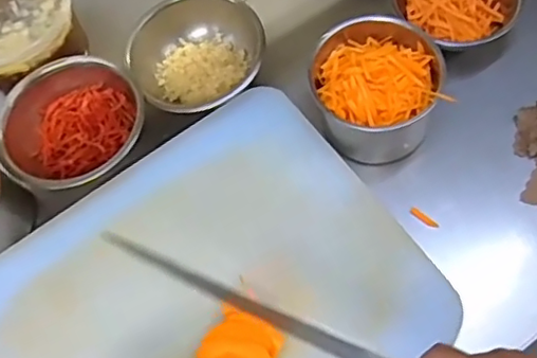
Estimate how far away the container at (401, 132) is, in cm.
67.4
